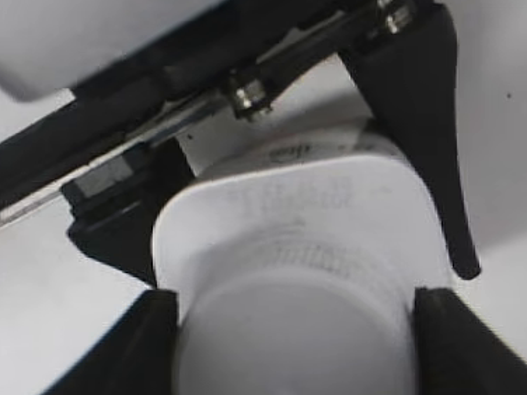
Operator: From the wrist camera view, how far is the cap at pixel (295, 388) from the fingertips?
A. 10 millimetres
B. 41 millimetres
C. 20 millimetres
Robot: C.
